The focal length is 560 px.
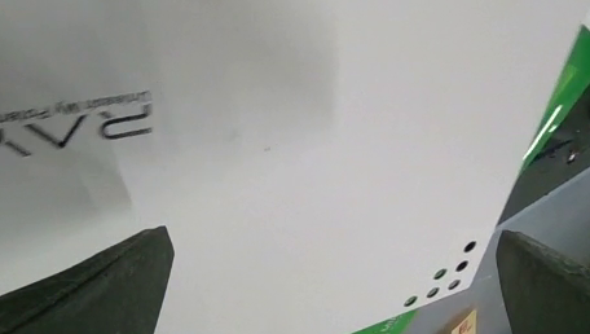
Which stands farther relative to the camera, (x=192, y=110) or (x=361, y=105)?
(x=361, y=105)

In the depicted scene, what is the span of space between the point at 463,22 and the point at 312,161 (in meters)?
0.070

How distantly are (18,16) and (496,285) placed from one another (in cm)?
47.0

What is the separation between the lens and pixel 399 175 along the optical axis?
0.219 metres

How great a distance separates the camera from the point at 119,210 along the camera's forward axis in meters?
0.164

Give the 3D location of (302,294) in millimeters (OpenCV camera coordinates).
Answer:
(3, 54, 236)

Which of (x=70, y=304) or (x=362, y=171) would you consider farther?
(x=362, y=171)

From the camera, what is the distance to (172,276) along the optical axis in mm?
192

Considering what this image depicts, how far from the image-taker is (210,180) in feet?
0.571

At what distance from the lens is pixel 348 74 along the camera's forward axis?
17.5cm

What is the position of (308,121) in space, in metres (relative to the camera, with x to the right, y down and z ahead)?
(0.005, -0.015, 0.178)

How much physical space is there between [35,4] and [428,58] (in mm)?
121

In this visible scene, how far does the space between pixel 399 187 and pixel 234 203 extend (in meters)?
0.073

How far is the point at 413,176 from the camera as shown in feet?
0.736

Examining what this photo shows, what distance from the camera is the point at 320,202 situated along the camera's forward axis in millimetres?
206

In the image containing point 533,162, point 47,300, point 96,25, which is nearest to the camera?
point 47,300

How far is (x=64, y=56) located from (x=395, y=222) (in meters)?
0.152

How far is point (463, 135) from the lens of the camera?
0.224 meters

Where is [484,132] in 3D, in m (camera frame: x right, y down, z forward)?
(0.081, -0.015, 0.230)

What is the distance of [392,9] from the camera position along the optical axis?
0.167m

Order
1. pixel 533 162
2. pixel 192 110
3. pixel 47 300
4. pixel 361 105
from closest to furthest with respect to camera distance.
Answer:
pixel 47 300 → pixel 192 110 → pixel 361 105 → pixel 533 162

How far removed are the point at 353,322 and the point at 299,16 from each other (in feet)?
0.561

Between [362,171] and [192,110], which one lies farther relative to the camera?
[362,171]
